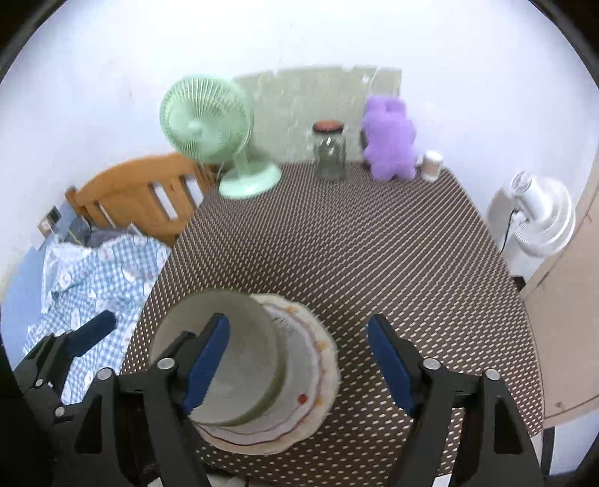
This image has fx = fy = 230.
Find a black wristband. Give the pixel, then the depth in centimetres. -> black wristband not found
